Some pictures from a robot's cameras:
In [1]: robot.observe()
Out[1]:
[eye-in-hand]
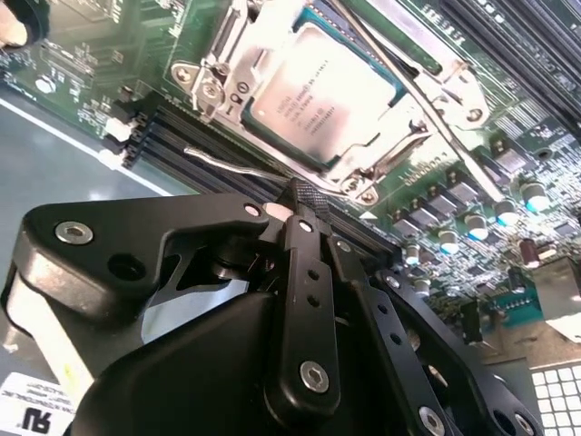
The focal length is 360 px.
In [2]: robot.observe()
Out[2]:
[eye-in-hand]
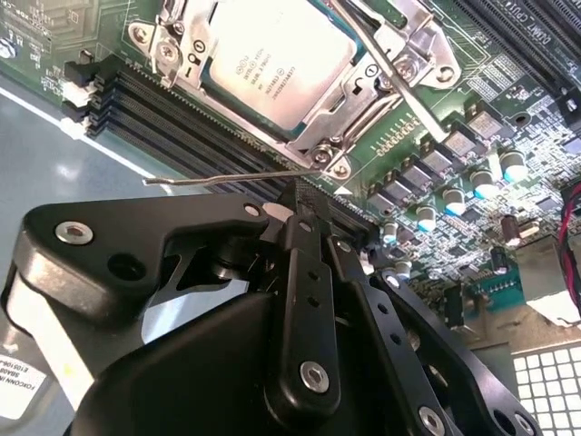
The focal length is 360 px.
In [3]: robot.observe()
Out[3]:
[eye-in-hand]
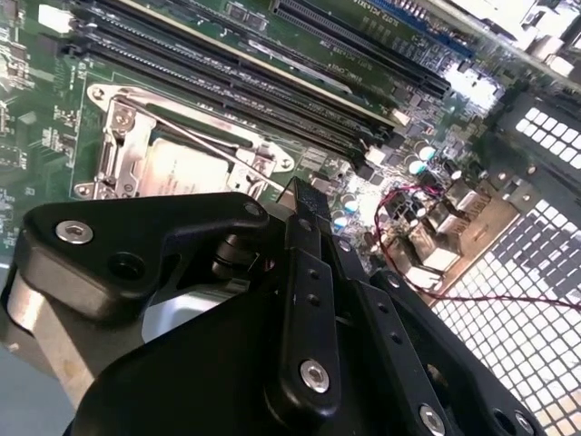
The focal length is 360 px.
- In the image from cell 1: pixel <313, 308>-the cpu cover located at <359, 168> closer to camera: pixel <313, 308>
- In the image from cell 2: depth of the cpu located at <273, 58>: 119 millimetres
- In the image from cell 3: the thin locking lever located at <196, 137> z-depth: 176 millimetres
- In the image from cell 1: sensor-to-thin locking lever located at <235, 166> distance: 168 millimetres
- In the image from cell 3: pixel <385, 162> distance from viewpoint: 196 millimetres
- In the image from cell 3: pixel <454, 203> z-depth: 207 millimetres
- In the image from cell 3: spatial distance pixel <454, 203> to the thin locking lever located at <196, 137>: 148 millimetres
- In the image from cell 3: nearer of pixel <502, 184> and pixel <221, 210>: pixel <221, 210>
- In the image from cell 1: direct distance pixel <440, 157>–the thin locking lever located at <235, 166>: 89 millimetres
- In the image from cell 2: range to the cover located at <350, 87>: 122 millimetres
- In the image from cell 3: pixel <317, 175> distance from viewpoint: 198 millimetres
